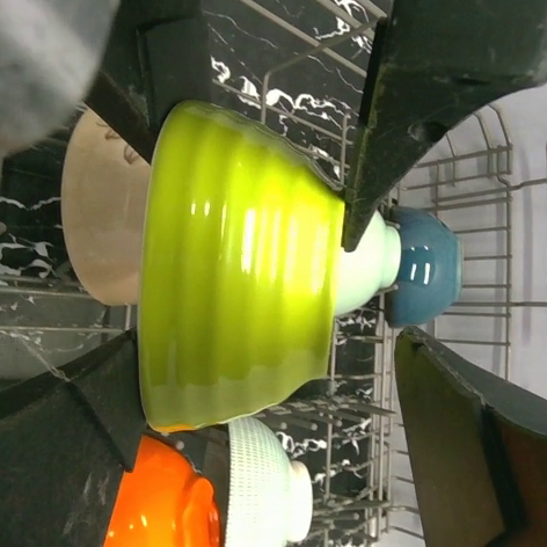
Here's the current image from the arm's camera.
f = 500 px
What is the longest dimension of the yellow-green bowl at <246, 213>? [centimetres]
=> 8.3cm
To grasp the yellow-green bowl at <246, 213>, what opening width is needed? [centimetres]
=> 5.1cm
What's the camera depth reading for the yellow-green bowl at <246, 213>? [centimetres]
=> 12.5cm
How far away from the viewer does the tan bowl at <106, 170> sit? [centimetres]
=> 23.1cm
